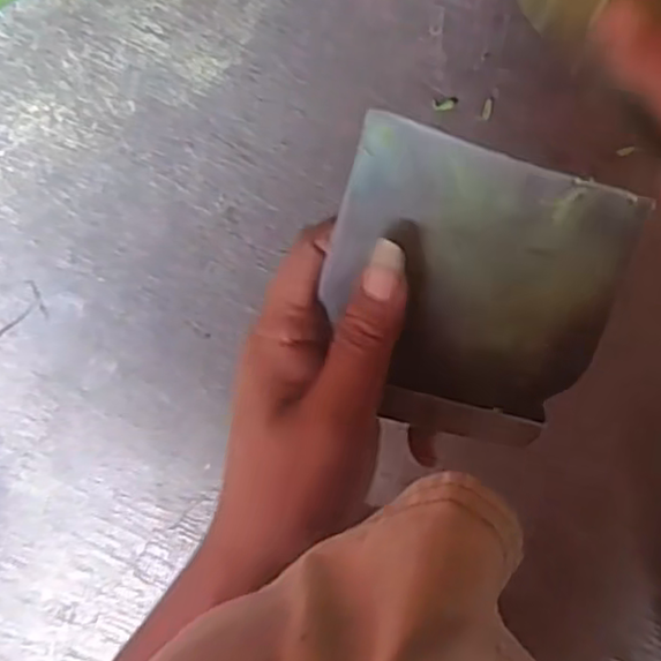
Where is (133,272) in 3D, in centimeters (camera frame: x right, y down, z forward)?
(-13.9, -4.5, 59.6)

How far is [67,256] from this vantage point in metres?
0.599

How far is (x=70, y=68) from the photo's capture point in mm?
581

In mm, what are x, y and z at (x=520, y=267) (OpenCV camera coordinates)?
(78, -26, 302)

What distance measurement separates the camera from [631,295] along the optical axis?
54.8cm

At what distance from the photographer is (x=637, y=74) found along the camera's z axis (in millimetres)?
186

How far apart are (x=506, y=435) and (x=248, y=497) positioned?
4.34 inches

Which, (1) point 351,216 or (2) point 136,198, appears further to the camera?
(2) point 136,198

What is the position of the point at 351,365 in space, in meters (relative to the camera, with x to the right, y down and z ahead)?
(0.010, 0.012, 0.300)

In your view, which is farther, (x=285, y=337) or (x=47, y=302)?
(x=47, y=302)

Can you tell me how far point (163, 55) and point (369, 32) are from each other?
0.494 feet

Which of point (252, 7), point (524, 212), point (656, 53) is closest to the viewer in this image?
point (656, 53)

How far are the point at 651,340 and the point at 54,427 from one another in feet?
1.467

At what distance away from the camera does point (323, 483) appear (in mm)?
300

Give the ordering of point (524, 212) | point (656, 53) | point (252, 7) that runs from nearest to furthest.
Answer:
point (656, 53) → point (524, 212) → point (252, 7)

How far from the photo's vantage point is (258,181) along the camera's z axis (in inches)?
22.93

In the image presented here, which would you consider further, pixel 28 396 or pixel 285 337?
pixel 28 396

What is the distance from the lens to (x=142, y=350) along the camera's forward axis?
602mm

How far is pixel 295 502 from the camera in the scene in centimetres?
30.1

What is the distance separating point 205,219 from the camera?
586mm

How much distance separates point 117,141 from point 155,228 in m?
0.068

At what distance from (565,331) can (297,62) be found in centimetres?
35.2

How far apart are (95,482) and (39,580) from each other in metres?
0.080
